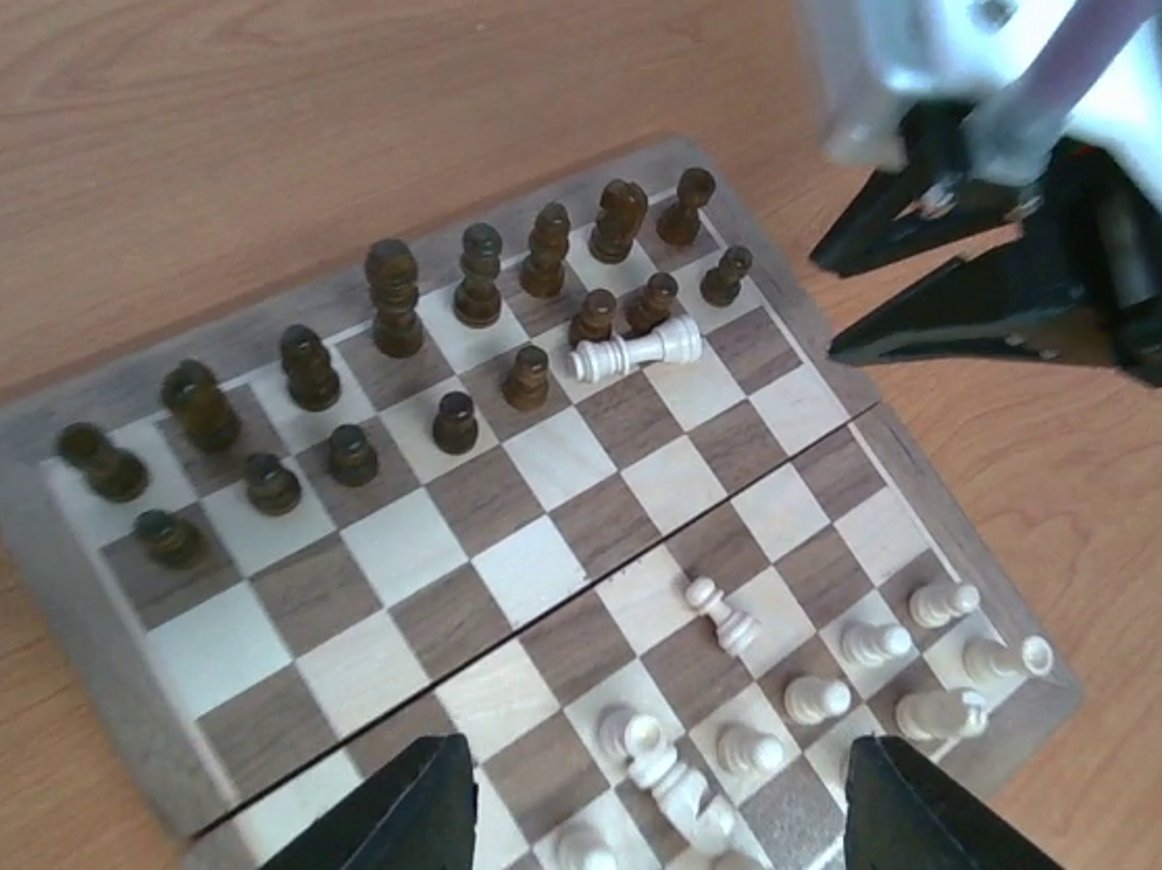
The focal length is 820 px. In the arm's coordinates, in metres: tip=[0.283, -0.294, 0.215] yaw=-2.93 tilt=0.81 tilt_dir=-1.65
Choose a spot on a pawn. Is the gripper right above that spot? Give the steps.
Pawn: at (721, 284)
Going straight down, the gripper lands at: (506, 775)
Gap right in the picture ≈ 0.070 m
Gap up in the picture ≈ 0.179 m
Picture right, in the arm's axes = (cos(yaw), sin(yaw)) = (cos(-2.93), sin(-2.93)) = (-0.978, -0.210)
Picture up, in the arm's axes = (-sin(yaw), cos(yaw)) = (0.210, -0.978)
Move = gap right × picture right + gap up × picture up = 0.070 × (-0.978, -0.210) + 0.179 × (0.210, -0.978) = (-0.031, -0.190) m
Target = tip + move = (0.283, -0.294) + (-0.031, -0.190) = (0.252, -0.484) m
Length of the move = √((-0.031)² + (-0.190)²) = 0.193 m
Lined up (within 0.02 m)? 0.193 ≥ 0.02, so no
